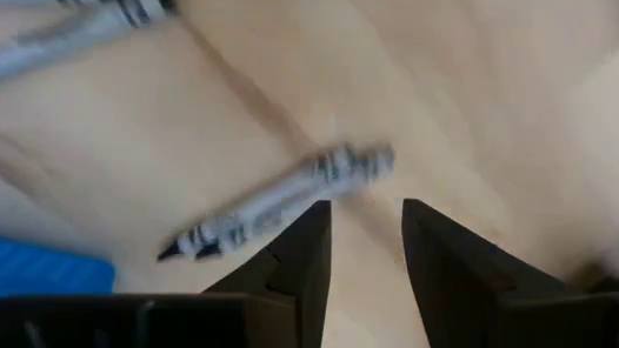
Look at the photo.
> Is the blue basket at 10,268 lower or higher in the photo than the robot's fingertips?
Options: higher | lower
lower
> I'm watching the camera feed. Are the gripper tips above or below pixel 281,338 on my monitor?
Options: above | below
above
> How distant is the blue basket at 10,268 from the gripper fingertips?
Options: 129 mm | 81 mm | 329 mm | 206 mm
129 mm
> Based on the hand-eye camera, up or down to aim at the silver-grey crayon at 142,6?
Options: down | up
up
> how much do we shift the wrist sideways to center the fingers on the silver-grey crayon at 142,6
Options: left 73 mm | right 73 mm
left 73 mm
